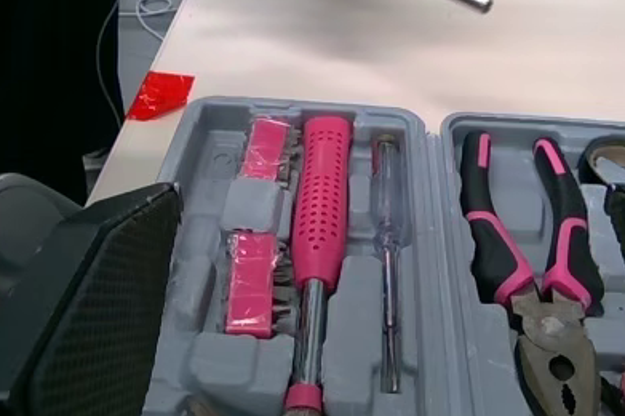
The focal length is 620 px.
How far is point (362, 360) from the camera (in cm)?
21.6
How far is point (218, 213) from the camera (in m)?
0.269
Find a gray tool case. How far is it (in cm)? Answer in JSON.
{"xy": [465, 415], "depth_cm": 20.0}
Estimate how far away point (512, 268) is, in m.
0.241
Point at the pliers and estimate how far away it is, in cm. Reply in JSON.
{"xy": [555, 356], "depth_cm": 21.5}
